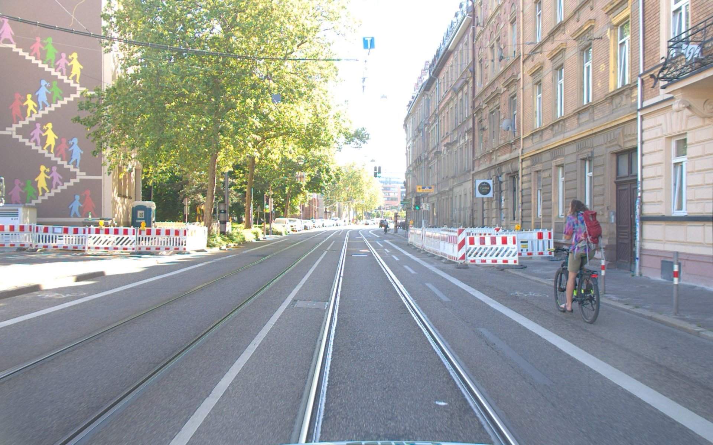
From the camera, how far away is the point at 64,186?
31.1 metres

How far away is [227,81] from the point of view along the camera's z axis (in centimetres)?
2687

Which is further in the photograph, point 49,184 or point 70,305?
point 49,184

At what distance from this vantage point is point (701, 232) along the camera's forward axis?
1337 centimetres

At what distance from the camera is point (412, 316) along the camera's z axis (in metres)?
9.51

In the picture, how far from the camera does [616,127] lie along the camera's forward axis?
1767cm

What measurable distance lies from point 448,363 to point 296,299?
5.35 metres

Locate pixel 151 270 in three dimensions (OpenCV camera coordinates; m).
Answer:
(-6.17, 1.45, 17.54)

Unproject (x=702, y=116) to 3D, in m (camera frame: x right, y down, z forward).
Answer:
(7.53, -2.16, 13.29)

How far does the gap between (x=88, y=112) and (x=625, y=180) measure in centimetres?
2635

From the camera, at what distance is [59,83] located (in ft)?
102

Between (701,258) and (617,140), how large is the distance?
17.3 ft

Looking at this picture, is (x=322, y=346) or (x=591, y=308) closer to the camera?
(x=322, y=346)

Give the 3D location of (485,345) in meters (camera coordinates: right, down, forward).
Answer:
(1.48, 1.45, 7.24)

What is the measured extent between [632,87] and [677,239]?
4.54 m

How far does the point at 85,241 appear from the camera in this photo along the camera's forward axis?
82.6 ft

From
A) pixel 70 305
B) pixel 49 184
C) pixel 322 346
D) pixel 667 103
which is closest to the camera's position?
pixel 322 346

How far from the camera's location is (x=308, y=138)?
134 feet

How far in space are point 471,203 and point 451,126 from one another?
9867 mm

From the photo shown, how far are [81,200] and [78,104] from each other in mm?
4800

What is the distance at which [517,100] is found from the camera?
2820cm

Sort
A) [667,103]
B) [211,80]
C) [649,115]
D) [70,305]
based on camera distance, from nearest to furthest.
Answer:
[70,305]
[667,103]
[649,115]
[211,80]

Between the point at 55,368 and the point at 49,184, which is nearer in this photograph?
the point at 55,368
